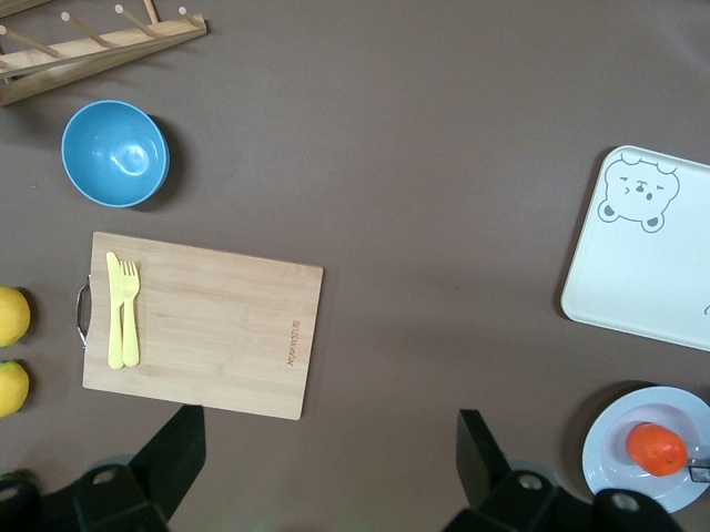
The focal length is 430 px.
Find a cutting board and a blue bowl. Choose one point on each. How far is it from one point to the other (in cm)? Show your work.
Cutting board: at (225, 320), depth: about 63.1 cm
Blue bowl: at (114, 149), depth: about 58.3 cm
Gap across the image: about 27.7 cm
Depth gap = 63.1 - 58.3 = 4.8 cm
Total distance = sqrt(gap across the image^2 + depth gap^2) = sqrt(27.7^2 + 4.8^2) = 28.1 cm
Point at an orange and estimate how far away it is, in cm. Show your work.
Position in the image: (655, 446)
Edges: (647, 470), (667, 430)
Span in pixels = sqrt((667 - 647)^2 + (470 - 430)^2) = 45 px
Actual span: about 6.9 cm
Distance from the camera = focal length * actual span / span in pixels = 430 * 6.9 / 45 = 65.9 cm
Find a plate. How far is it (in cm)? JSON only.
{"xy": [673, 409], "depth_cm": 67.6}
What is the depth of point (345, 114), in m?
0.605
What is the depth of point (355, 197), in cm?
62.2
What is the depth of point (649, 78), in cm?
61.0
